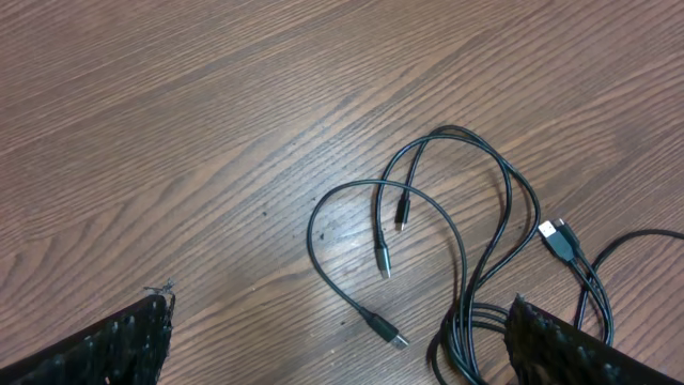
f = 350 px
Q1. what is distance of point 244,83 to the camera
A1. 342 millimeters

Q2. I want to know how far point 224,227 is from point 244,83.
A2. 142 millimeters

Q3. Looking at this photo, what's the depth of point 658,336?
A3. 330 millimeters

Q4. what's the real distance point 247,107 to point 514,200
A4. 278 millimeters

